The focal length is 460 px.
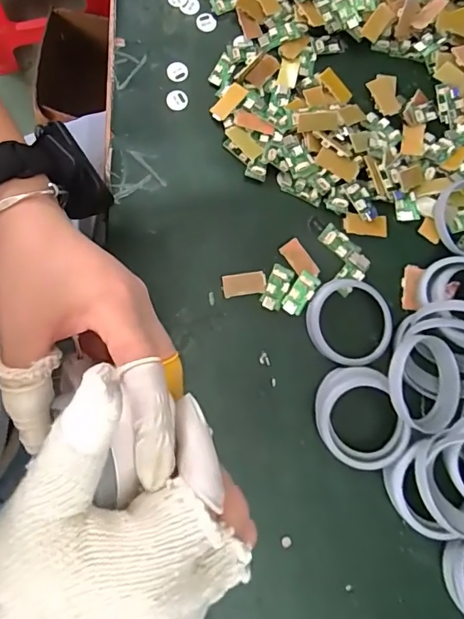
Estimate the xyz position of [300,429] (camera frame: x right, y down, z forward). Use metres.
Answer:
(0.042, 0.073, 0.373)

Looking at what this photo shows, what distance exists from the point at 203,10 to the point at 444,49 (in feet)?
0.67

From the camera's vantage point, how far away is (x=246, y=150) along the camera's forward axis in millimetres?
345

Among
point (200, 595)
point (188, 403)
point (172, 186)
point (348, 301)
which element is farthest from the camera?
point (348, 301)

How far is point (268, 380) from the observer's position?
363mm

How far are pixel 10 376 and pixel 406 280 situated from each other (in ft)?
0.94

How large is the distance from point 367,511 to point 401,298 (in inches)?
5.67

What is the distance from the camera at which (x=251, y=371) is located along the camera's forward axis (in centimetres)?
36.0

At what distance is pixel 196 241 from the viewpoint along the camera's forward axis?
34.5cm

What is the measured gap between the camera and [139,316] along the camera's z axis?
23.9 cm

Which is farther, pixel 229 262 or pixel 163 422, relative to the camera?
pixel 229 262

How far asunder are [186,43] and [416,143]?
203 mm

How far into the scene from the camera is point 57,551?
0.683ft

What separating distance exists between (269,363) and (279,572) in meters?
0.13

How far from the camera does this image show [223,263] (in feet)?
1.15

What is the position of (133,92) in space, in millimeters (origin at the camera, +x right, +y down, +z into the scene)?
(-77, -171, 329)

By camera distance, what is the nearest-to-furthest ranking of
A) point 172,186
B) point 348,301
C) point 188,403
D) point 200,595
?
point 200,595 < point 188,403 < point 172,186 < point 348,301

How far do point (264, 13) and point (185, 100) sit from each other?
4.15 inches

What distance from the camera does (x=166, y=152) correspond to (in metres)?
0.34

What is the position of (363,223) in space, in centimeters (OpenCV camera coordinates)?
(9.5, -6.9, 35.9)

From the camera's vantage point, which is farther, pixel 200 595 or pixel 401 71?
pixel 401 71

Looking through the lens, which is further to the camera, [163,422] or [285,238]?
[285,238]

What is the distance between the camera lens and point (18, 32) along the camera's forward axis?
86.7 centimetres
